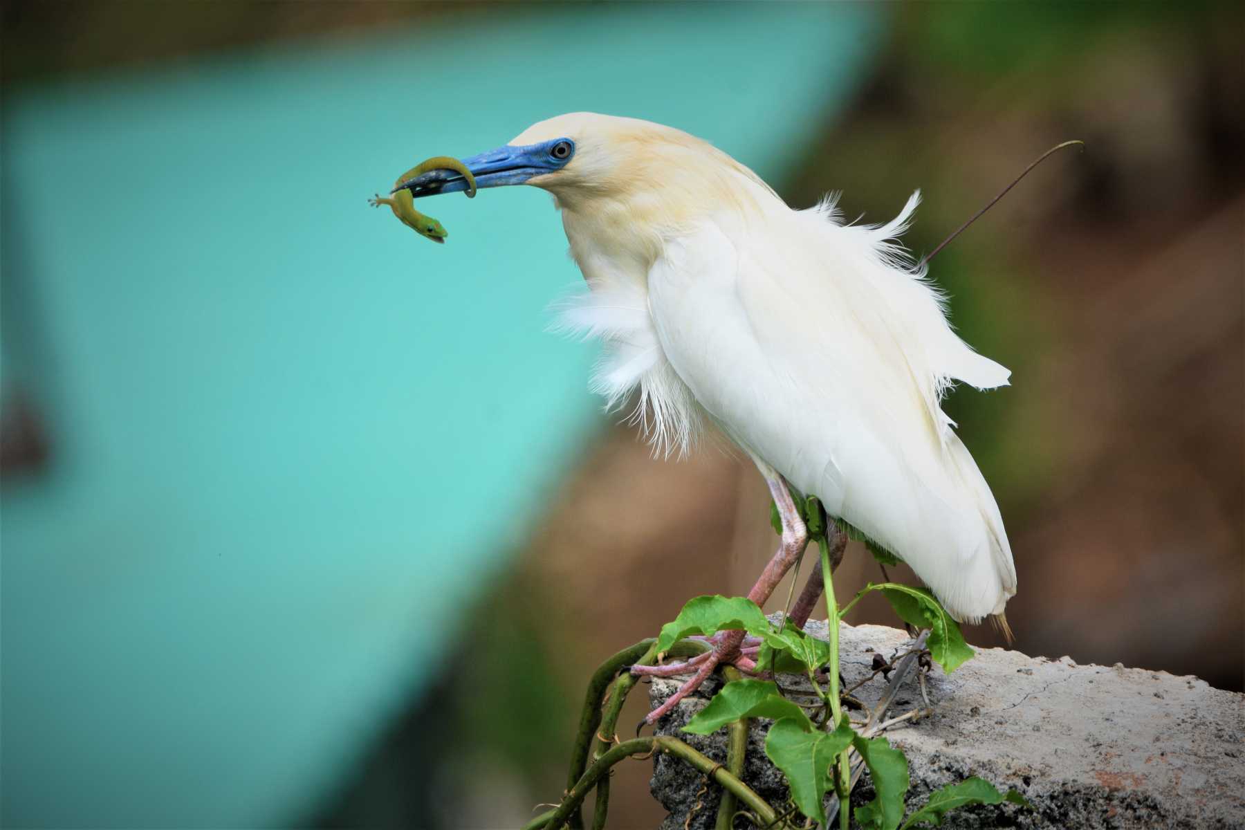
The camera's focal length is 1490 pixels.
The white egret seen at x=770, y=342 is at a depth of 25.5 in.
